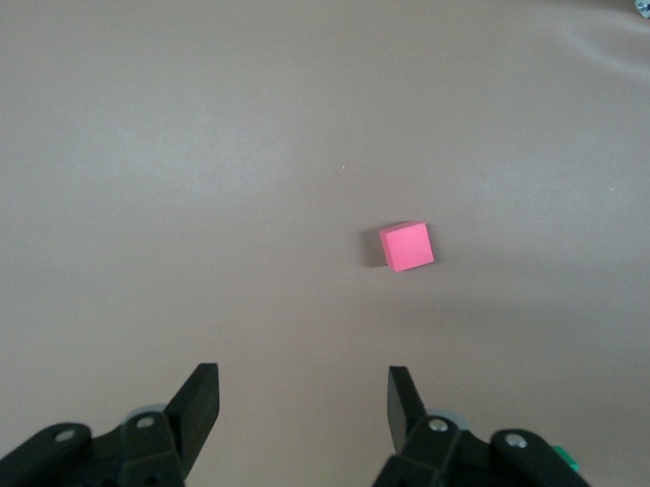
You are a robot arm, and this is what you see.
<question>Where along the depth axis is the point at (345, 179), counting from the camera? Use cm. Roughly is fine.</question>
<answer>Approx. 62cm.</answer>
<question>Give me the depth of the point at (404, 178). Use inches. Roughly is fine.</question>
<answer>Approx. 25in.</answer>
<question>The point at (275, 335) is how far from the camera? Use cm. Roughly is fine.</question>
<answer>Approx. 65cm.</answer>
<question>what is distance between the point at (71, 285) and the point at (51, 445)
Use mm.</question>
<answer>Approx. 634mm.</answer>
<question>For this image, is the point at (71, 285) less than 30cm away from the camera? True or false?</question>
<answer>False.</answer>
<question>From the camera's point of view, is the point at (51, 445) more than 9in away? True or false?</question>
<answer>False.</answer>
